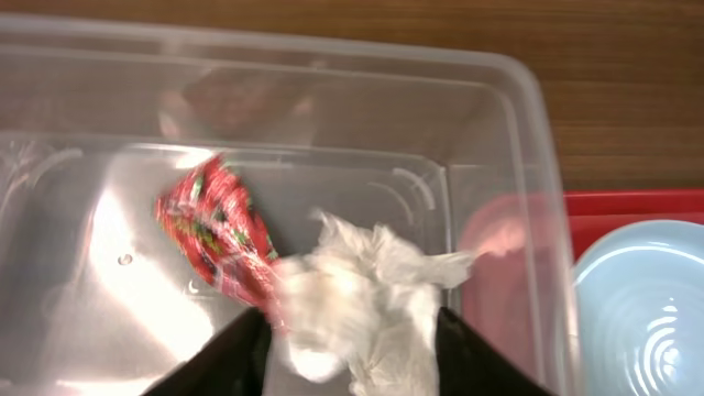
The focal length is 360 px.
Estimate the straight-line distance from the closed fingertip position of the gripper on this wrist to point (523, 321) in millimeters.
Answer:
90

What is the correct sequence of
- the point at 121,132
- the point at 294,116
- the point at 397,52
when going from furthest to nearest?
the point at 121,132
the point at 294,116
the point at 397,52

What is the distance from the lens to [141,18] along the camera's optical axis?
292 millimetres

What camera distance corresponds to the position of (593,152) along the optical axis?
27.5 centimetres

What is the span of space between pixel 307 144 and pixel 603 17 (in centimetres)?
30.0

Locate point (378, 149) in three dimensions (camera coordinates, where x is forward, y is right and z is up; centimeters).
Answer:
(24.5, 1.8, 3.4)

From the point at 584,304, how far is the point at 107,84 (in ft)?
1.02

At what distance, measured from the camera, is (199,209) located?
0.698 feet

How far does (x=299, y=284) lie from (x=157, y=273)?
0.328 feet

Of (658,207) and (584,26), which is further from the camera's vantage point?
(584,26)

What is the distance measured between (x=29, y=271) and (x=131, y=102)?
4.74 inches

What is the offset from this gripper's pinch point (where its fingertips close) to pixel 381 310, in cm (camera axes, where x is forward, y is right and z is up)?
(9.5, 1.6, -2.6)

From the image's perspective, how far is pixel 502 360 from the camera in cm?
6.4

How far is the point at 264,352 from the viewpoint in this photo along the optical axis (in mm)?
94

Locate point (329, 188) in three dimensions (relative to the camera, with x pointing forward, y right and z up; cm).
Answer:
(24.8, -1.6, 0.7)

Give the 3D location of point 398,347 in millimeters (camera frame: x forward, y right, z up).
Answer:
(190, 25, -79)

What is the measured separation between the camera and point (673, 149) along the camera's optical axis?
0.921 ft

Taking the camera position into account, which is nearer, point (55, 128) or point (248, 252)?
point (248, 252)

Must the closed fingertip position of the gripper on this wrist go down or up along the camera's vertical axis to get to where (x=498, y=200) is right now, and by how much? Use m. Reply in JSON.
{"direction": "up", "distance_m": 0.033}

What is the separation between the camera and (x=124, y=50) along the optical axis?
0.551 feet

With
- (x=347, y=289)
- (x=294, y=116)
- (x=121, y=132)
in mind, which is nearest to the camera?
(x=347, y=289)

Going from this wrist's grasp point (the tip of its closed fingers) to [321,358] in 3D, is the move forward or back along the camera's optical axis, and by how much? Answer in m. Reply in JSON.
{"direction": "forward", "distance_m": 0.083}

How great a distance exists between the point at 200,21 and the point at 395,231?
0.24 m

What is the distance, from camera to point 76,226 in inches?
8.77

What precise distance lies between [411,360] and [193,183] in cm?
16.4

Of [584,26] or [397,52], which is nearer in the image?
[397,52]

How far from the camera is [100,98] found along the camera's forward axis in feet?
0.65
